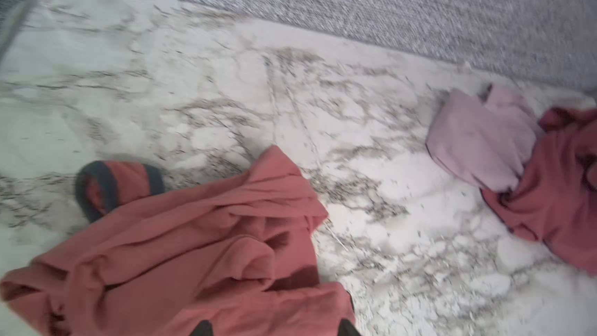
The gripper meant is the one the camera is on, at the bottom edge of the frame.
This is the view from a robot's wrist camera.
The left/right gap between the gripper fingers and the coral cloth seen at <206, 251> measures 5 centimetres left.
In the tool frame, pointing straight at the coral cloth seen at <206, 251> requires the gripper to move down.
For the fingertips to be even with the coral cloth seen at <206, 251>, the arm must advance 10 centimetres.
